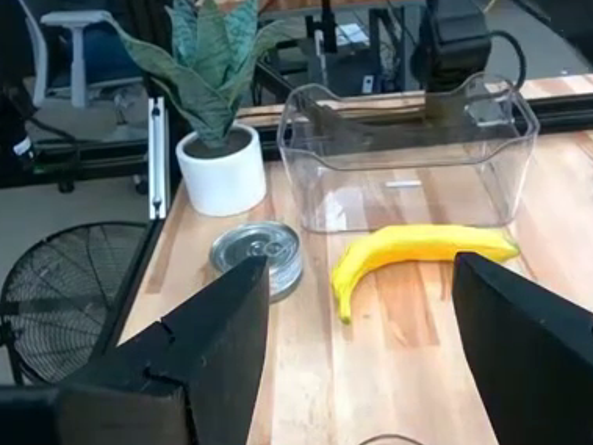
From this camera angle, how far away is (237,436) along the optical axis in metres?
0.083

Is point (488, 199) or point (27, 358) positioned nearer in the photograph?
point (488, 199)

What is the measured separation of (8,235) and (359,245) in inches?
78.08

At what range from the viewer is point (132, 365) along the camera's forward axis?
0.212 ft

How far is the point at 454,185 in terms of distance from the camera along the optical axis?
50.8cm

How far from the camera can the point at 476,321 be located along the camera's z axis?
0.093 meters

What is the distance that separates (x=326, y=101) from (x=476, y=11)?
20.8 centimetres

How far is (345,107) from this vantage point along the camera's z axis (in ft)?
2.254

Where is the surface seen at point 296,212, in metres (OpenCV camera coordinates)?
(0.001, -0.012, 0.578)

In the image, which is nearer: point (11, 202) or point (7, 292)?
point (7, 292)

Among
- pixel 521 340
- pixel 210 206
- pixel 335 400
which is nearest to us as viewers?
pixel 521 340

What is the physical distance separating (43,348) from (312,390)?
1045mm

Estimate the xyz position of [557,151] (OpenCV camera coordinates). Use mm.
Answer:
(323, -88, 608)

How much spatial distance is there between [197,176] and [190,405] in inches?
20.22

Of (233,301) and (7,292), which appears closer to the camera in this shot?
(233,301)

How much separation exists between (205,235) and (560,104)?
1.677 feet

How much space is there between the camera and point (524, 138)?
0.465 meters

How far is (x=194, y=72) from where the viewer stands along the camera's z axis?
0.495 meters

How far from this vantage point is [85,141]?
0.734m

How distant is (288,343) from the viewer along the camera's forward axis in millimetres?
426

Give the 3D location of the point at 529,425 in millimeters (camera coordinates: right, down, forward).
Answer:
(35, 31, 77)

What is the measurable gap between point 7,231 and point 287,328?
1997 mm

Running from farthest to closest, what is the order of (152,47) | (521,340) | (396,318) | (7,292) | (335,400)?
(7,292)
(152,47)
(396,318)
(335,400)
(521,340)
